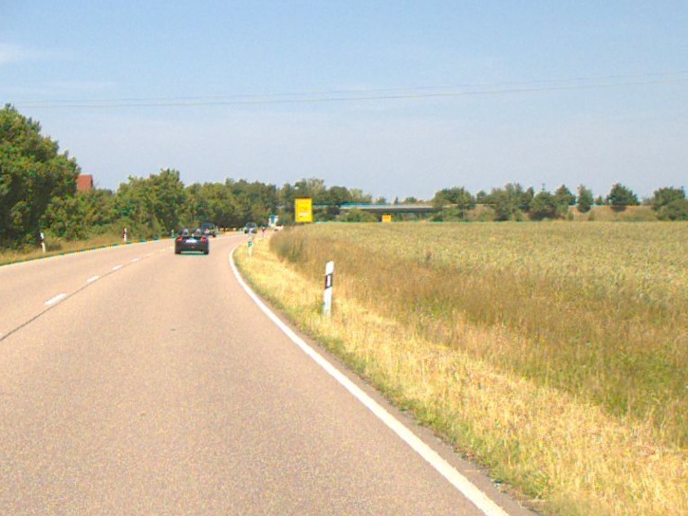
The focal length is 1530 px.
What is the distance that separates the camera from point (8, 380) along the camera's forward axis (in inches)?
574

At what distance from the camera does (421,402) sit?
13219 mm

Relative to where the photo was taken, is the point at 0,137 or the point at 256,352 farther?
the point at 0,137

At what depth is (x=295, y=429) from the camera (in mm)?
11705

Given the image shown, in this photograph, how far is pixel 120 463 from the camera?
9.74 meters

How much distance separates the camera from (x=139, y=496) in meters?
8.67

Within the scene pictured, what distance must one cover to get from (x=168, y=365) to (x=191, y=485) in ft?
24.6

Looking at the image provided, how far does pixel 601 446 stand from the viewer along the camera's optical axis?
36.5 ft

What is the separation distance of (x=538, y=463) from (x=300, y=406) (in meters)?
3.66

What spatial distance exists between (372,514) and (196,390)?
6.06 m

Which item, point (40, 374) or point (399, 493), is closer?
point (399, 493)

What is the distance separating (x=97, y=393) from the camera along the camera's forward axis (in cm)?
1387

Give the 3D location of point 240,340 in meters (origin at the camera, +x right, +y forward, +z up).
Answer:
(-1.37, 20.18, -1.03)

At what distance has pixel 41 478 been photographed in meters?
9.13

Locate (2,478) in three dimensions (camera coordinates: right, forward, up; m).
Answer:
(-2.04, 9.04, -1.26)

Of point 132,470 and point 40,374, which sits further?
point 40,374

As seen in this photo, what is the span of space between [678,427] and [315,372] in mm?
4474

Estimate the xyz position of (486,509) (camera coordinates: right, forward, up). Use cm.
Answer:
(77, 851, -131)

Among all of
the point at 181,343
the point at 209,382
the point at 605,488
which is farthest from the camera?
the point at 181,343

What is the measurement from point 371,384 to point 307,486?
5.88 meters

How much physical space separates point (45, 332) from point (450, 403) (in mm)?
9735

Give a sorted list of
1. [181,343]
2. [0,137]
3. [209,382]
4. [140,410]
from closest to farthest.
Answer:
[140,410]
[209,382]
[181,343]
[0,137]

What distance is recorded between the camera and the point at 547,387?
623 inches
